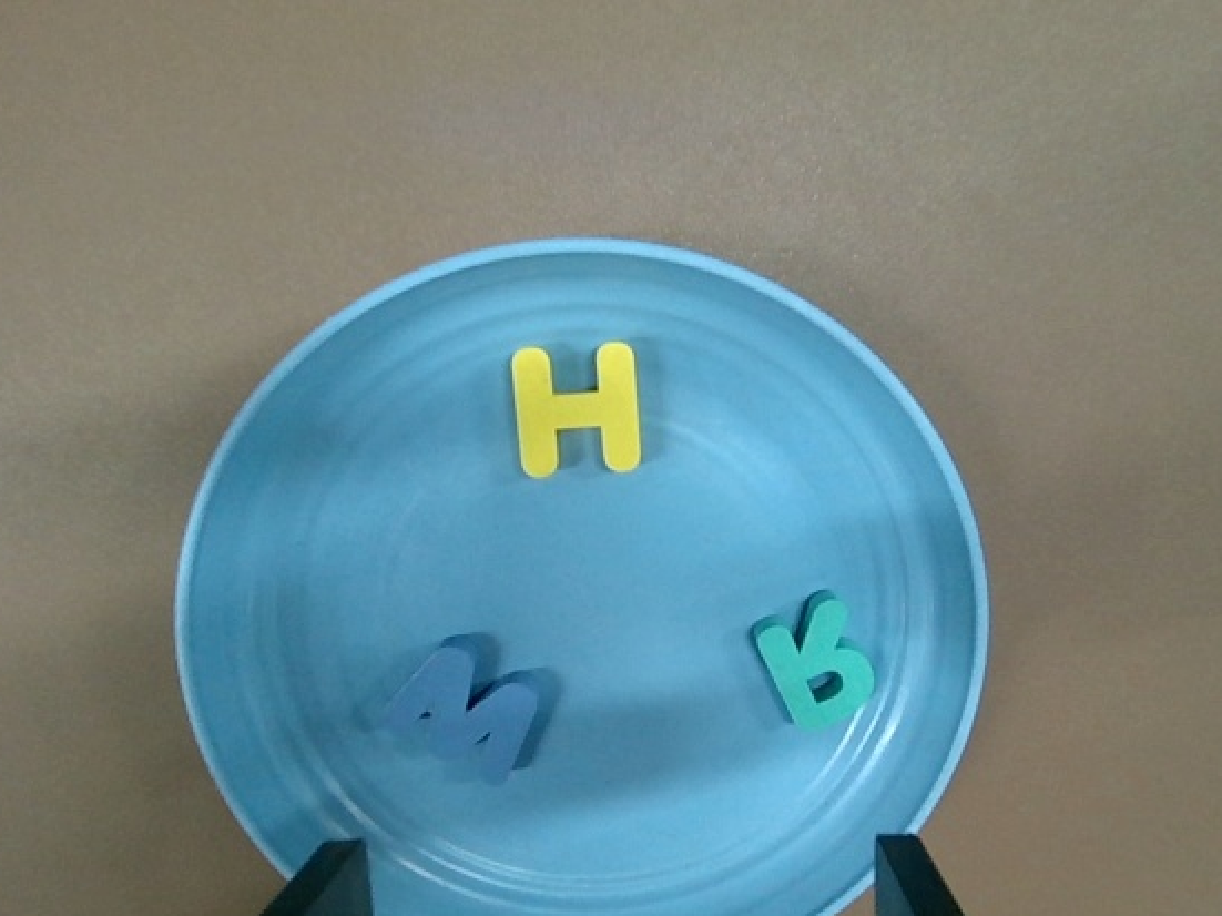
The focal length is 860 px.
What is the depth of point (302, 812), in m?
0.224
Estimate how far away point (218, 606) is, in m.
0.206
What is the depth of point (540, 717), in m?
0.235
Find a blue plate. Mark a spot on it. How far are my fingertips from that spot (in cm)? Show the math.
Where the fingertips would meet: pixel (624, 848), depth ≈ 16.4 cm
Blue plate: pixel (673, 830), depth ≈ 24.4 cm
Ahead = object depth − fingertip depth = 24.4 − 16.4 = 8.0 cm
Right of the fingertips ≈ 0.8 cm
Down from the fingertips ≈ 2.4 cm
Straight-line distance = √(ahead² + right² + down²) = √(8.0² + 0.8² + 2.4²) = 8.4 cm
